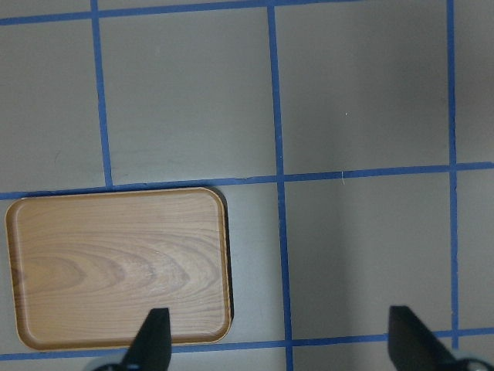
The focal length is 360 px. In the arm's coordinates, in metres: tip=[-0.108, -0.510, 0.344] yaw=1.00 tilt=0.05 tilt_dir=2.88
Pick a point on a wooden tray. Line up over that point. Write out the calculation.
Wooden tray: at (98, 259)
Where the gripper would land: (261, 213)
Offset right in the image ≈ -0.235 m
Offset up in the image ≈ -0.065 m
Image right, in the arm's axes = (cos(yaw), sin(yaw)) = (cos(1.00), sin(1.00)) = (0.540, 0.841)
Image up, in the arm's axes = (-sin(yaw), cos(yaw)) = (-0.841, 0.540)
Move = offset right × image right + offset up × image up = -0.235 × (0.540, 0.841) + (-0.065) × (-0.841, 0.540) = (-0.072, -0.233) m
New position = tip + move = (-0.108, -0.510) + (-0.072, -0.233) = (-0.180, -0.743) m
Distance to move = √((-0.072)² + (-0.233)²) = 0.244 m
Lined up already (within 0.02 m)? 0.244 ≥ 0.02, so no
